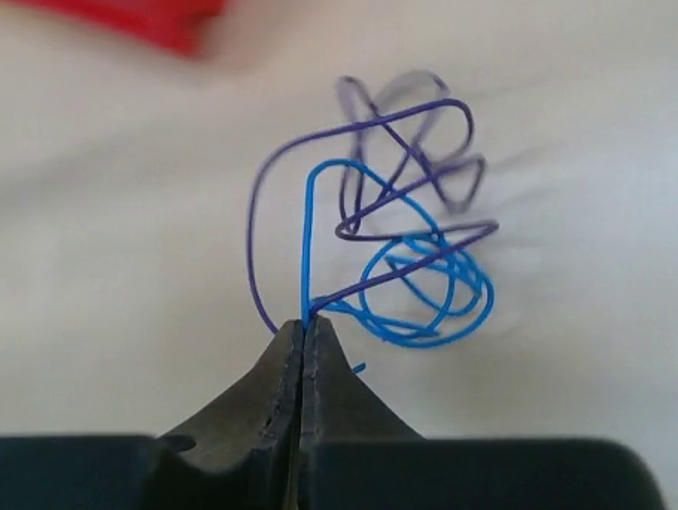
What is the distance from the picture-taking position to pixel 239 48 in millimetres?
242

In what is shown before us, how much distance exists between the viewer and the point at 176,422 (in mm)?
242

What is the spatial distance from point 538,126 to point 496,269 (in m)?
0.05

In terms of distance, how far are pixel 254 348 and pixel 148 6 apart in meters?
0.13

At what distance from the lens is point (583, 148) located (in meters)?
0.19

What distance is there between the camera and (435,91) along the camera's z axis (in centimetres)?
21.0

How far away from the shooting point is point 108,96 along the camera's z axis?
26.7 cm

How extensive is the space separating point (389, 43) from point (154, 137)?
0.11m

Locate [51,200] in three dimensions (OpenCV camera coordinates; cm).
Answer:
(-13.7, -2.6, 27.6)

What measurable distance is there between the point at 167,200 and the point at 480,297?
0.14 m

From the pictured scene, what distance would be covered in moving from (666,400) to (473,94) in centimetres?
11.5

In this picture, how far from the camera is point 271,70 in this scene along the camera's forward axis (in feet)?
0.77

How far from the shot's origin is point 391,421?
0.08 metres

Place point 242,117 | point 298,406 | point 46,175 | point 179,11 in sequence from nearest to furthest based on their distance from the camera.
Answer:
point 298,406 < point 179,11 < point 242,117 < point 46,175

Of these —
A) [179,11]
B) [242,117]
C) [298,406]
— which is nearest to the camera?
[298,406]

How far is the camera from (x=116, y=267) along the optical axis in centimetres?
25.9

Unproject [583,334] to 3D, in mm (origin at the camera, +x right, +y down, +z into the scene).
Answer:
(77, 25, 186)

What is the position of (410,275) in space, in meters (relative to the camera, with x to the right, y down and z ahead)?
(0.025, 0.007, 0.209)

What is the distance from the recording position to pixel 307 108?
22.8 centimetres

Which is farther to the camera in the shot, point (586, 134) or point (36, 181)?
point (36, 181)

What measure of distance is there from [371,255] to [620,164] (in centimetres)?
8.7

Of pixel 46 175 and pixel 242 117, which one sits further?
pixel 46 175
